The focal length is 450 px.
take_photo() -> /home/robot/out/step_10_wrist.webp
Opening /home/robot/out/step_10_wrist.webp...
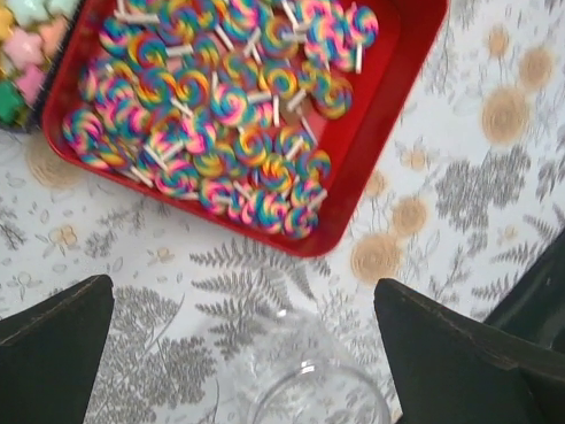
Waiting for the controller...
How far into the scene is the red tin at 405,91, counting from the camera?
I'd estimate 11.1 inches.

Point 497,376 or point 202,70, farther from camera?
Point 202,70 lies farther out.

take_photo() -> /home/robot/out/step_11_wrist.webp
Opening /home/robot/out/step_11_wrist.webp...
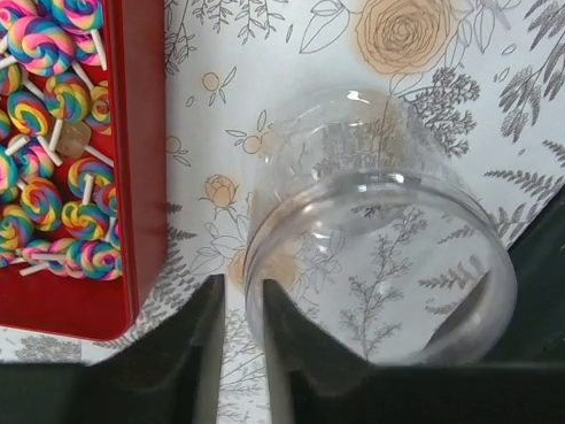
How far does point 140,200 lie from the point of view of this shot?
Close to 7.9 inches.

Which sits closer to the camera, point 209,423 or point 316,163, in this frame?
The closer one is point 209,423.

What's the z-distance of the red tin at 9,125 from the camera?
Looks like 8.8 inches.

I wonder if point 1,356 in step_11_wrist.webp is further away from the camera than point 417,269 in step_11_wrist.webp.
Yep

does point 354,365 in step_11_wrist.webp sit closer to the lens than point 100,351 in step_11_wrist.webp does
Yep

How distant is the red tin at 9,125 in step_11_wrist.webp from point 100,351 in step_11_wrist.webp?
Roughly 6.6 inches in a straight line.

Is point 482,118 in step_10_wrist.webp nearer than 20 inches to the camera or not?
Yep

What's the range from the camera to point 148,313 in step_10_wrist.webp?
I'd say 12.3 inches.

